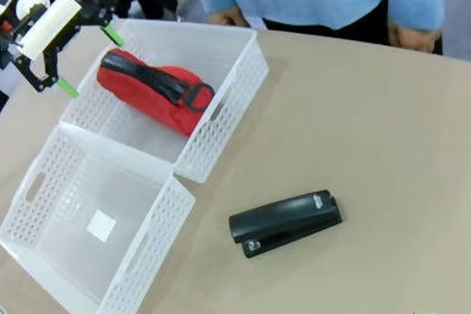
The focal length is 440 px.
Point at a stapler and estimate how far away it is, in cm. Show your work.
Position in the image: (285, 222)
Endpoints: (234, 239), (337, 204)
Size in pixels = sqrt((337 - 234)^2 + (239 - 204)^2) = 109 px
Real size ≈ 11.5 cm
Distance = focal length * real size / size in pixels = 440 * 11.5 / 109 = 46.4 cm
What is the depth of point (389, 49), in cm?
55.5
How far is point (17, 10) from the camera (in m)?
0.39
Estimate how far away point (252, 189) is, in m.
0.55
